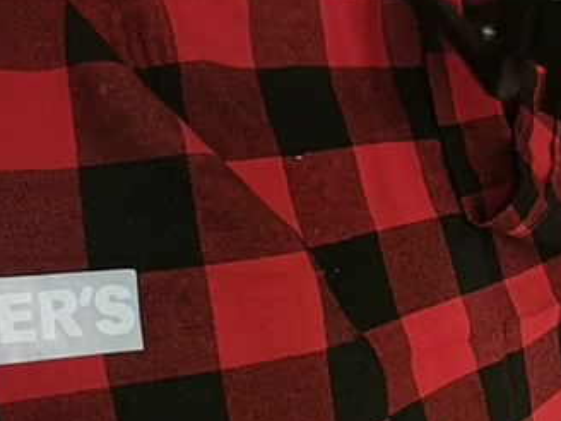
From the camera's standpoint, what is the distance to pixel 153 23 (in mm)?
213

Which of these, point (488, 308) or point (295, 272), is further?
point (488, 308)

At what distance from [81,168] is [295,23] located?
0.120 meters

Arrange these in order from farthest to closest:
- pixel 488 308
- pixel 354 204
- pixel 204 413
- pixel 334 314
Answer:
1. pixel 488 308
2. pixel 354 204
3. pixel 334 314
4. pixel 204 413

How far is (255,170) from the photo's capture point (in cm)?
22.8

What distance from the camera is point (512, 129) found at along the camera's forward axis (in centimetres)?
30.8

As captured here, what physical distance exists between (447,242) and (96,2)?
193 millimetres

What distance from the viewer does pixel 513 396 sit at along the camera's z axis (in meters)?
0.280

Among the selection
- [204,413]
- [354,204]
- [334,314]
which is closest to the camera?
[204,413]

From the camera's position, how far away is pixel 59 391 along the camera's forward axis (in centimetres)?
16.9

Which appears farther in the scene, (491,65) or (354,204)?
(354,204)

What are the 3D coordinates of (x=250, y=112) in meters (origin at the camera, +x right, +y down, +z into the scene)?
(-0.012, -0.040, 0.231)

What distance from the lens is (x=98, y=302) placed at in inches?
7.08

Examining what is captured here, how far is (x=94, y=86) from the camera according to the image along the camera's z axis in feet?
0.615

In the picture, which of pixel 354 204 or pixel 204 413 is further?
pixel 354 204

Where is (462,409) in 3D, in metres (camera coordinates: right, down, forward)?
(0.088, 0.098, 0.261)

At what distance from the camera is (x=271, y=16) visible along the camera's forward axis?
0.242 metres

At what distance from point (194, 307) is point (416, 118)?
15.4 centimetres

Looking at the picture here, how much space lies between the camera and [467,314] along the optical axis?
0.894 ft

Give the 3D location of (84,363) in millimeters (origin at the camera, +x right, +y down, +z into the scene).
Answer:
(-64, 49, 175)

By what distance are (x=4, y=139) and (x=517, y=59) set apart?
0.192 meters

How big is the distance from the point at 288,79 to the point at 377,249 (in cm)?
8.4

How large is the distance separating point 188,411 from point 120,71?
11.8 cm
